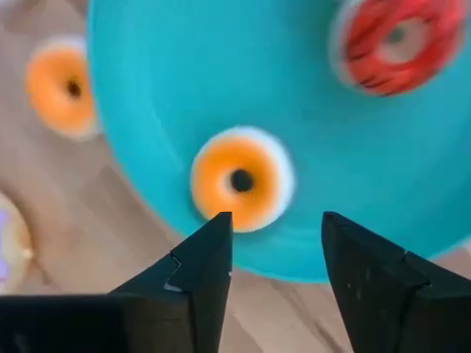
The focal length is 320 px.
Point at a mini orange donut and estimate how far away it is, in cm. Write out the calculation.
Location: (242, 176)
Endpoints: (242, 126), (242, 231)
Size in pixels = 231 - 126 = 105 px
Physical size ~ 4.8 cm
Depth = focal length * physical size / size in pixels = 320 * 4.8 / 105 = 14.6 cm
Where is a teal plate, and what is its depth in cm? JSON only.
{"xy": [415, 161], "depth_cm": 15.0}
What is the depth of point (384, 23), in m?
0.116
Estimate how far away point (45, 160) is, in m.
0.185
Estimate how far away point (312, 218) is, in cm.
16.3
